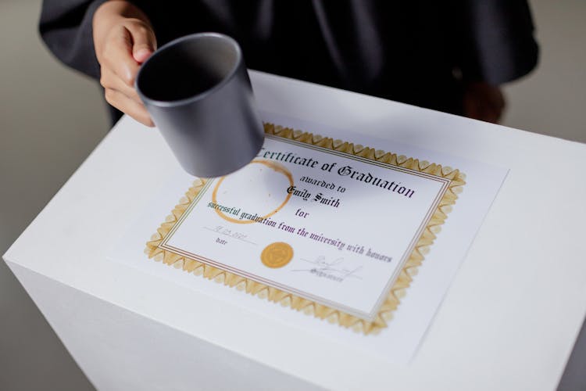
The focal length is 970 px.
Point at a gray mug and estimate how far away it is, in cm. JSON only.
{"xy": [202, 103], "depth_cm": 67.9}
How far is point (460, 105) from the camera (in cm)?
108.7
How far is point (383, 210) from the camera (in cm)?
77.4
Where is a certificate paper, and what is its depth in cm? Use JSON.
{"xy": [319, 233], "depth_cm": 76.9}
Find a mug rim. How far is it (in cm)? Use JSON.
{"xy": [200, 94], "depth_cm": 70.0}
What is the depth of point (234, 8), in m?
0.946
